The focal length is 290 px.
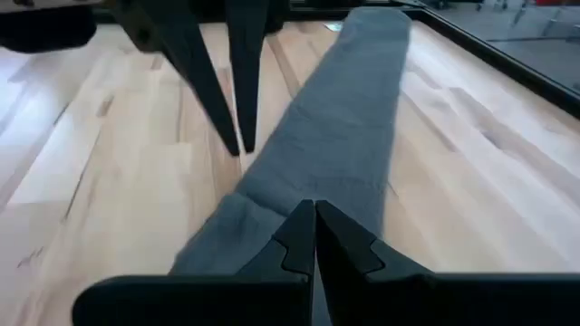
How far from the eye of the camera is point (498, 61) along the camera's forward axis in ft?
1.495

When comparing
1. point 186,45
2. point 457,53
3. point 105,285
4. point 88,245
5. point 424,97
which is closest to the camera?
point 105,285

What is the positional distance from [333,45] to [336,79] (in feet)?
0.327

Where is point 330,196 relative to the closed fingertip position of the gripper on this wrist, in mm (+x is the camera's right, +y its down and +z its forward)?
(22, 8, 129)

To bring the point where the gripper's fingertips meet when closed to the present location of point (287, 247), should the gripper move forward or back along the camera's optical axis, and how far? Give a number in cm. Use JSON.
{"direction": "back", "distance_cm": 4.1}

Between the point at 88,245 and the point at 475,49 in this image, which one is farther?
the point at 475,49

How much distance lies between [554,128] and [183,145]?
1.347ft

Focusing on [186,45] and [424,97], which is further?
[424,97]

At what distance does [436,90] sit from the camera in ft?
1.273

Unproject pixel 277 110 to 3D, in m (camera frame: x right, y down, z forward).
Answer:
(-0.014, -0.061, 0.329)

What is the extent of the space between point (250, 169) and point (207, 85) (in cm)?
13.6

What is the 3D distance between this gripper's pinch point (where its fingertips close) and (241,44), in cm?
7.8

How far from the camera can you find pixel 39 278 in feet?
0.584

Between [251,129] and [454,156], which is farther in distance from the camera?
[454,156]

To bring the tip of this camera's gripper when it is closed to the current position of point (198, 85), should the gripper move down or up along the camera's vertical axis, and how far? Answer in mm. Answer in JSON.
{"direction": "up", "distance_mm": 52}

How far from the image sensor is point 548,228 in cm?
22.9

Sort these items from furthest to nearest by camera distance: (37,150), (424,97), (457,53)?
(457,53), (424,97), (37,150)

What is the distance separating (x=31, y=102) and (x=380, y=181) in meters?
0.371

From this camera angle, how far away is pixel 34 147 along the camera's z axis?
10.35 inches

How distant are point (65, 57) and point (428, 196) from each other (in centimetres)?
48.1

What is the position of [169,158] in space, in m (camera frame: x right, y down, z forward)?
(-0.109, -0.005, 0.263)

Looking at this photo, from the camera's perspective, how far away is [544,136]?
0.323 m

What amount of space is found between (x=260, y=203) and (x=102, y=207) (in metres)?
0.118

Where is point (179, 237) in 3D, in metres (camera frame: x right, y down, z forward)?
(-0.077, 0.052, 0.205)

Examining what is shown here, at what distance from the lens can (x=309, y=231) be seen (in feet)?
0.251

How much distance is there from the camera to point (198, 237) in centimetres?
20.4

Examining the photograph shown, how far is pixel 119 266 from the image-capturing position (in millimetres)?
187
